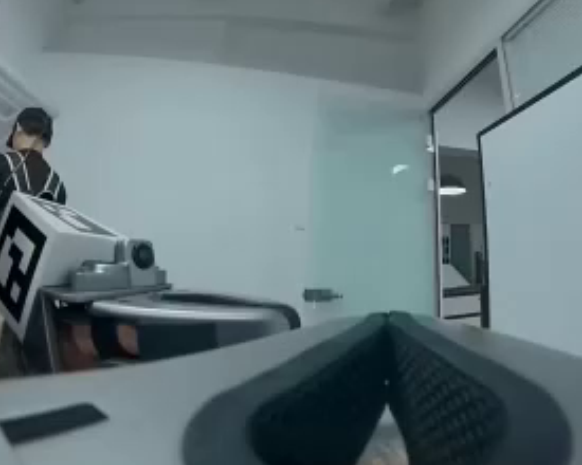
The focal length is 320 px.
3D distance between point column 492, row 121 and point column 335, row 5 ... 1.80 meters
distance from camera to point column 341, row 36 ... 2.39 meters
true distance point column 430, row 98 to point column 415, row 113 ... 0.17 meters
